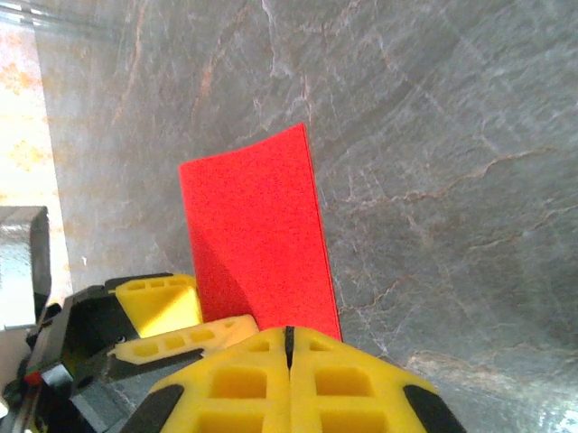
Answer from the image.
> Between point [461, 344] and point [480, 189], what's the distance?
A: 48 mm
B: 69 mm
A
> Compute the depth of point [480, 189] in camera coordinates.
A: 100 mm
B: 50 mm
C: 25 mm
A
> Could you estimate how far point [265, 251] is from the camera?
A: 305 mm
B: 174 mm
B
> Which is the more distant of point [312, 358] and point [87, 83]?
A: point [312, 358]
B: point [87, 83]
B
